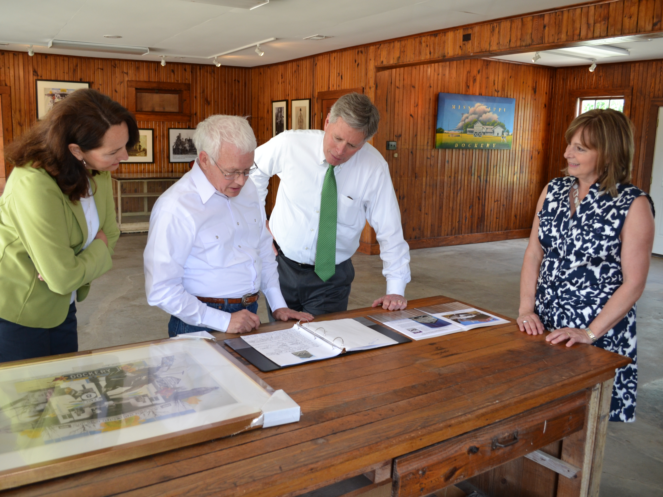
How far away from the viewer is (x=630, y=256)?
6.69ft

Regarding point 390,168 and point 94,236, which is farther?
point 390,168

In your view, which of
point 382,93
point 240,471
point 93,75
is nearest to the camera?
point 240,471

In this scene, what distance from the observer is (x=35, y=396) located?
1291mm

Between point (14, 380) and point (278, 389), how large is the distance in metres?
0.67

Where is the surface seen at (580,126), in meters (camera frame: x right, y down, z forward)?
(0.96, -0.47, 2.13)

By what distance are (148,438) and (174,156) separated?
32.4 feet

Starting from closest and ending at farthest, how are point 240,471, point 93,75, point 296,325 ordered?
point 240,471, point 296,325, point 93,75

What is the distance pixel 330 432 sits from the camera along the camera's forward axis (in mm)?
1269

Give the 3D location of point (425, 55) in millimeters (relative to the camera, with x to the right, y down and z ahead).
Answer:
(1143, -2338, 6683)

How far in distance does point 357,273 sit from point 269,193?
4.78 meters

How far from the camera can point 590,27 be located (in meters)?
4.98

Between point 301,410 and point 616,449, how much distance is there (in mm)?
2392

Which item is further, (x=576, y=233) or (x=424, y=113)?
(x=424, y=113)

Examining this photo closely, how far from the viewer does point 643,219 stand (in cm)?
203

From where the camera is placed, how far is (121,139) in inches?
72.3

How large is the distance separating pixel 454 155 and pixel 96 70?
6.37 m

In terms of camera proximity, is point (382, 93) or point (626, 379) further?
point (382, 93)

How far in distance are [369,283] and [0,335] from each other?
15.5 feet

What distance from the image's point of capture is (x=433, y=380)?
5.18 ft

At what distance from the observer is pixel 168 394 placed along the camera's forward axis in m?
1.33

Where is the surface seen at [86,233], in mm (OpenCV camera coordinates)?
(-850, -51, 1894)

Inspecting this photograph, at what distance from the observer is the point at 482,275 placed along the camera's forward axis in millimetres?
6914
